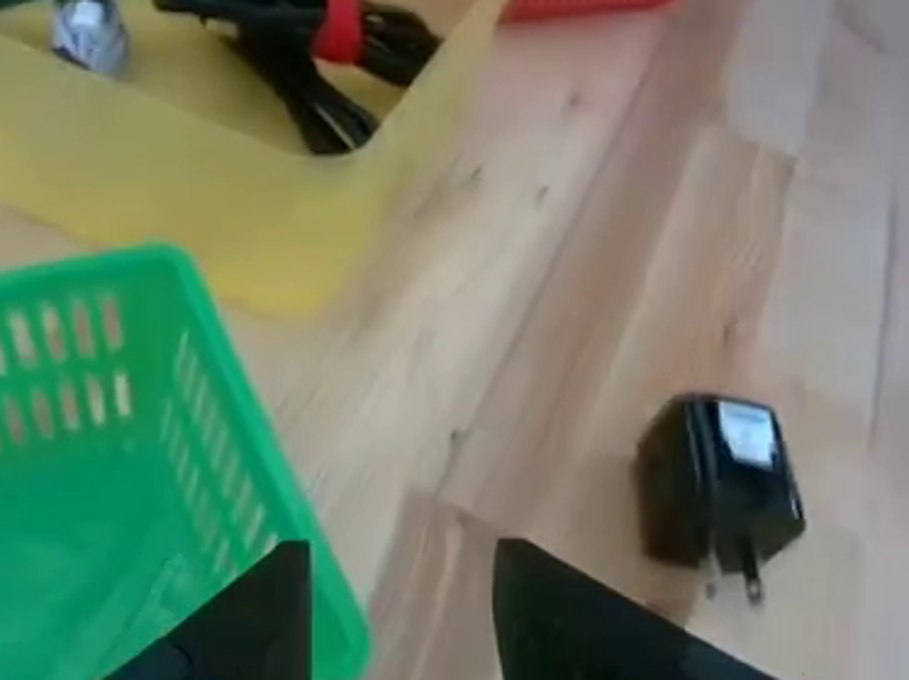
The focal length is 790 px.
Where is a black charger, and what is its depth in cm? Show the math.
Location: (720, 508)
Edges: (639, 450), (806, 525)
Span in the image = √((806 - 639)² + (525 - 450)²) = 183 px
Physical span ≈ 4.7 cm
Distance from the camera = focal length · physical span / span in the image = 790 · 4.7 / 183 = 20.3 cm
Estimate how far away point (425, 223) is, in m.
0.294
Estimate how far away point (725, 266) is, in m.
0.305
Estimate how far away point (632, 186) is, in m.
0.327
